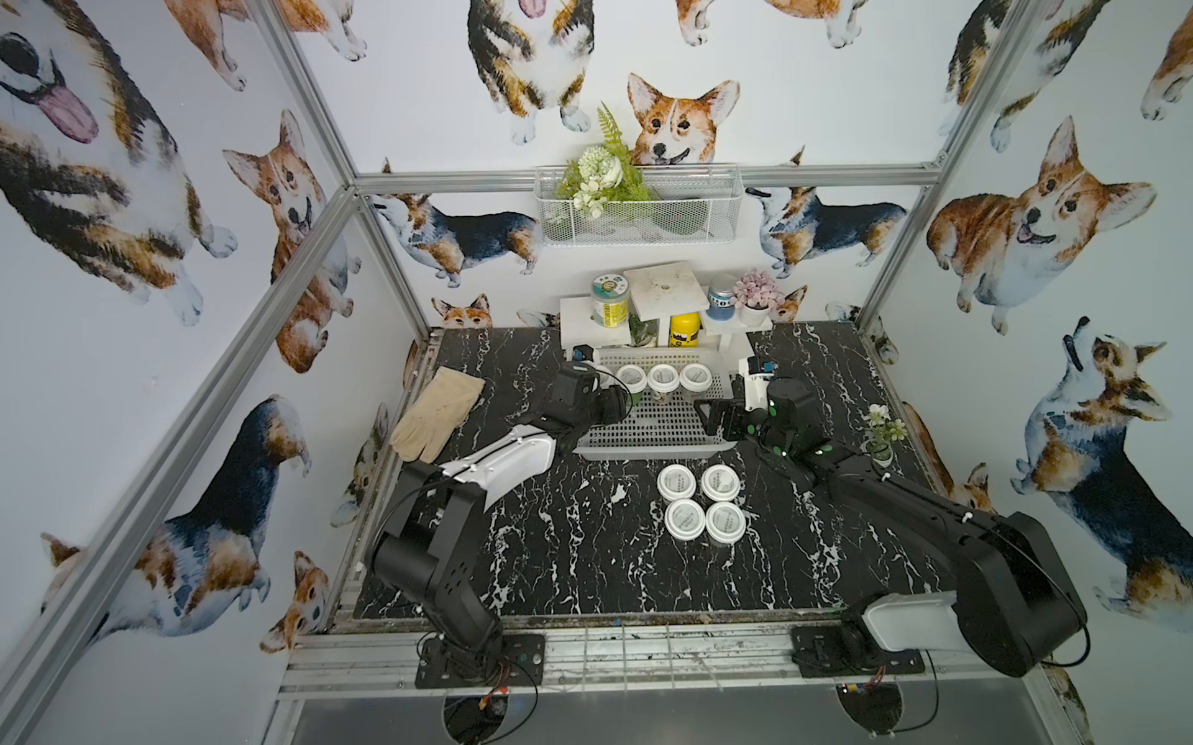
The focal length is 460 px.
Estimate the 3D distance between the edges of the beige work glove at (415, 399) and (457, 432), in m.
0.154
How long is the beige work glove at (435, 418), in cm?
24.7
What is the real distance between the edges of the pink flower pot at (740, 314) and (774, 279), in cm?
9.6
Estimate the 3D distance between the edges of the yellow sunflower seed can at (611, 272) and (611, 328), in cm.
11.9
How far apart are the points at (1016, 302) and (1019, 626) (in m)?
0.606
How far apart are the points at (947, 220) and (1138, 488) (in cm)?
58.5
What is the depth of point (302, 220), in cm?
80.7
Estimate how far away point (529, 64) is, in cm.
80.2
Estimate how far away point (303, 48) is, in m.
0.779
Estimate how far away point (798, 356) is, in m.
1.175
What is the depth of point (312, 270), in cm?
82.4
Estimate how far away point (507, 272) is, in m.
1.139
